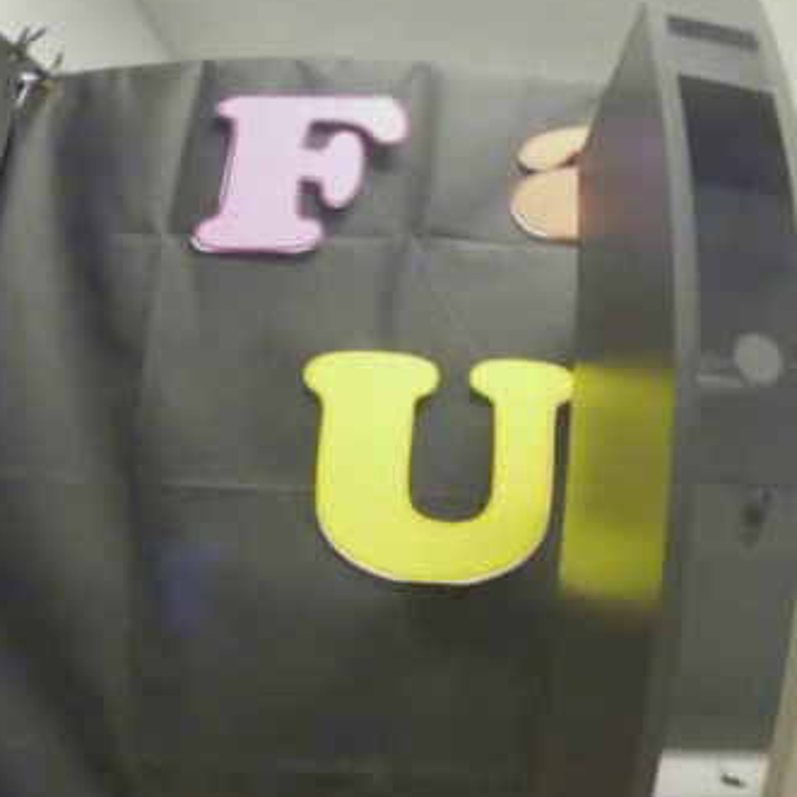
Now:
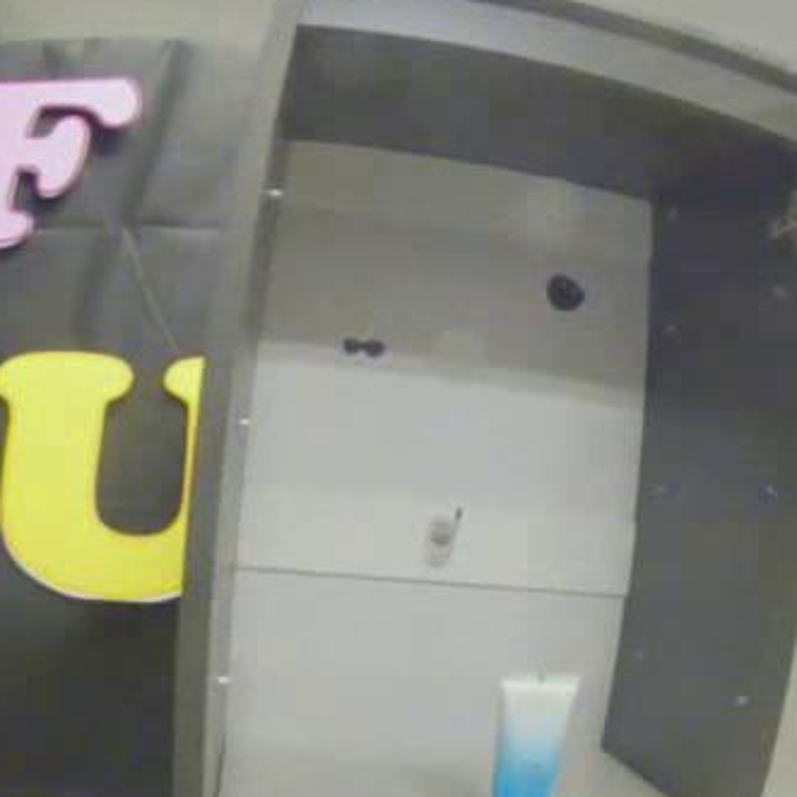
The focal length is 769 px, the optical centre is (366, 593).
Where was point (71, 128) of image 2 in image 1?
[345, 143]
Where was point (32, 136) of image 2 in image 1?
[308, 148]
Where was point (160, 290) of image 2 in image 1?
[453, 297]
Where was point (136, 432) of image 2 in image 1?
[443, 426]
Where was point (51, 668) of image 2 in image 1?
[363, 647]
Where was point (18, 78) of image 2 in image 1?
[281, 92]
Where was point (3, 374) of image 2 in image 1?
[314, 370]
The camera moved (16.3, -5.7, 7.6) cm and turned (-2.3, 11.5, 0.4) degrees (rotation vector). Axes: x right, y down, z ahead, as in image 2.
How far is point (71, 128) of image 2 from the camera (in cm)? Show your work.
Match in image 1: (345, 143)
Lens distortion: too large to triangulate
Estimated depth ≈ 73.8 cm
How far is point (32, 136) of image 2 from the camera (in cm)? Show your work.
Match in image 1: (308, 148)
Lens distortion: too large to triangulate
Estimated depth ≈ 72.9 cm
